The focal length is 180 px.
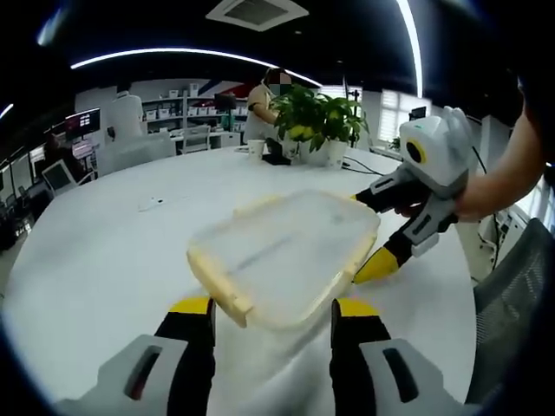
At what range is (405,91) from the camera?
142.13 inches

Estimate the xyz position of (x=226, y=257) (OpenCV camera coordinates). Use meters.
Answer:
(-0.030, 0.027, 0.112)

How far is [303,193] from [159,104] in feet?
18.773

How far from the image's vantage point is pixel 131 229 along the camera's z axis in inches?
9.72

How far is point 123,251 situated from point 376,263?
319mm

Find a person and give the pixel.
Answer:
(264,95)

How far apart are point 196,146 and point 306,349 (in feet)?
10.170

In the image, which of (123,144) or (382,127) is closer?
(123,144)

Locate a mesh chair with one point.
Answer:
(512,295)

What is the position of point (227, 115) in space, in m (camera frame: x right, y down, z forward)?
(-1.099, -2.337, 3.774)

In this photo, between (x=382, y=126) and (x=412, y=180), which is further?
(x=382, y=126)

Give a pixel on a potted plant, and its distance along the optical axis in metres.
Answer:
(316, 121), 0.573 metres

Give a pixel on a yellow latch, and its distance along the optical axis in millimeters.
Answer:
(218,293), 92 millimeters

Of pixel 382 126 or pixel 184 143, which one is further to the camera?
pixel 382 126

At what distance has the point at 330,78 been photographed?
4.804 meters

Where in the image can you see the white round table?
[95,260]

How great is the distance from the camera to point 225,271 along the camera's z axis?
3.98 inches

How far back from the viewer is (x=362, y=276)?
15.3 centimetres

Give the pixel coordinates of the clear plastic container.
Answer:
[282, 250]

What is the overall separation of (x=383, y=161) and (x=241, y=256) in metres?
1.324

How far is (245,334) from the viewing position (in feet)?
0.426

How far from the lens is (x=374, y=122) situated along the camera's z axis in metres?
4.765

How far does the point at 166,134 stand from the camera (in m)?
0.825
